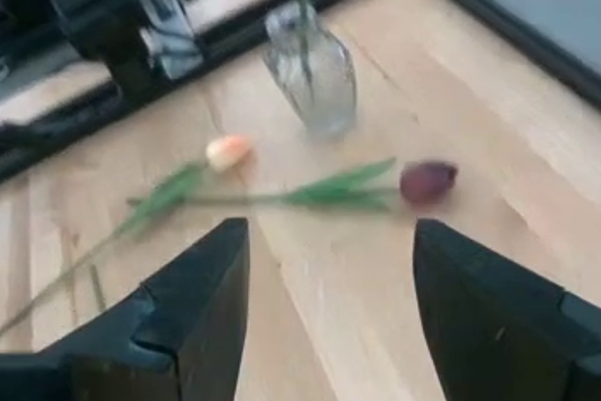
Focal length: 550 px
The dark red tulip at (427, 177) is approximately 1.6 inches in width.
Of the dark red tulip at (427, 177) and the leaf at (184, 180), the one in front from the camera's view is the dark red tulip.
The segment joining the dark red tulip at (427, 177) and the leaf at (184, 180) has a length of 9.6 inches.
